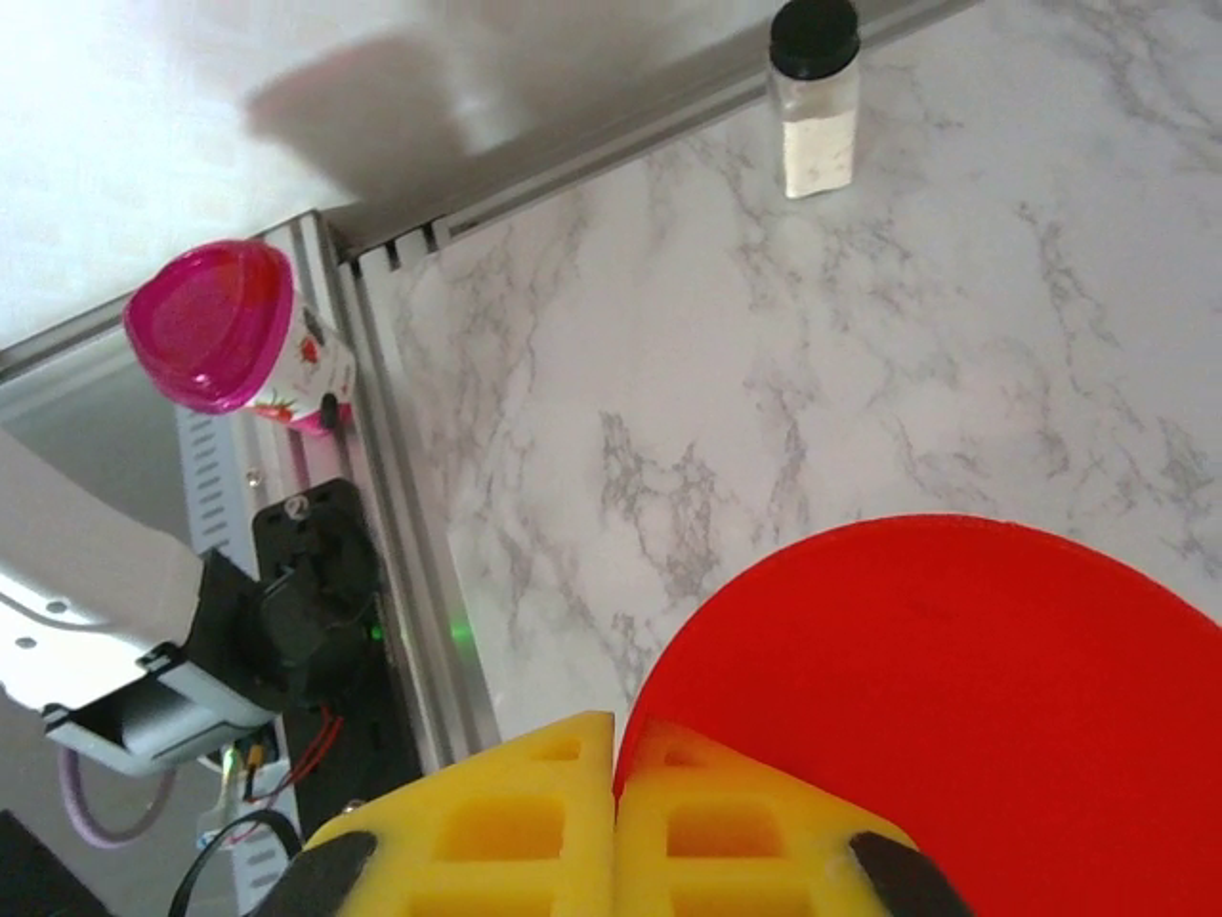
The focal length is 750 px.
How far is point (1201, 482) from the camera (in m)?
0.355
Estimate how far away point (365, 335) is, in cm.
50.8
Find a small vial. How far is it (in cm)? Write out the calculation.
Location: (816, 42)
Edges: (772, 99), (858, 99)
Span in the image = 858 − 772 = 86 px
Actual span ≈ 4.4 cm
Depth = focal length × actual span / span in the image = 750 × 4.4 / 86 = 38.4 cm
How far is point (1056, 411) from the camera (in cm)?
38.1
